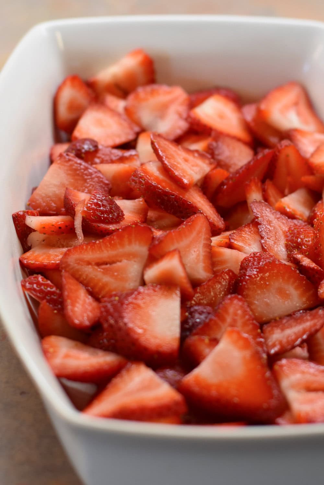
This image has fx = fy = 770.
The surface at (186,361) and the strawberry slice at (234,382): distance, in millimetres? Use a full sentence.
A straight line from the surface at (186,361) to the strawberry slice at (234,382) would be 28 mm long.

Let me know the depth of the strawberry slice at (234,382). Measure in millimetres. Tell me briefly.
The strawberry slice at (234,382) sits 256 mm from the camera.

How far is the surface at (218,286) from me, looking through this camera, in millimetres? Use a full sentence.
The picture puts the surface at (218,286) at a depth of 297 mm.

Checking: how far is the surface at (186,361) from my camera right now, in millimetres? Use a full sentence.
Along the camera's viewing axis, the surface at (186,361) is 279 mm out.

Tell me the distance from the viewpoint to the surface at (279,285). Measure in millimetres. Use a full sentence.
From the viewpoint of this photo, the surface at (279,285) is 298 mm away.

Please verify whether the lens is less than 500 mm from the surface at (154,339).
Yes.

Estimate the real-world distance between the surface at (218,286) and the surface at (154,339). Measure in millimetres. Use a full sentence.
The direct distance between the surface at (218,286) and the surface at (154,339) works out to 41 mm.

